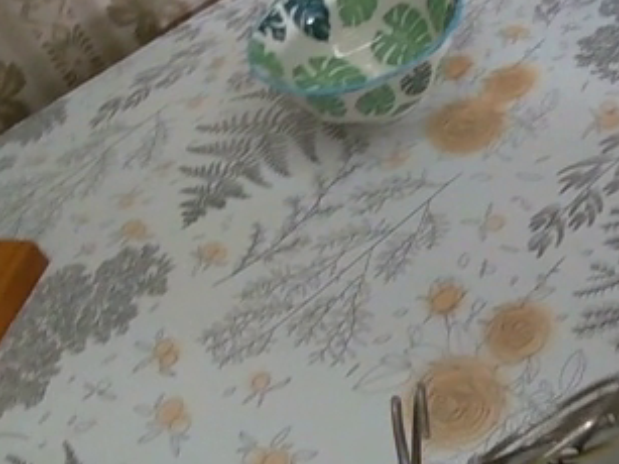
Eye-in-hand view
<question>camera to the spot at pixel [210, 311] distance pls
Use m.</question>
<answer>Looks like 0.393 m.</answer>
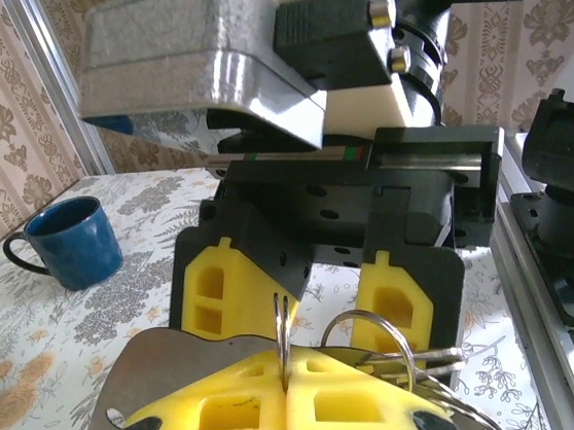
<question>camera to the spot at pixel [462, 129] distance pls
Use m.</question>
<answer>Looks like 0.112 m.</answer>
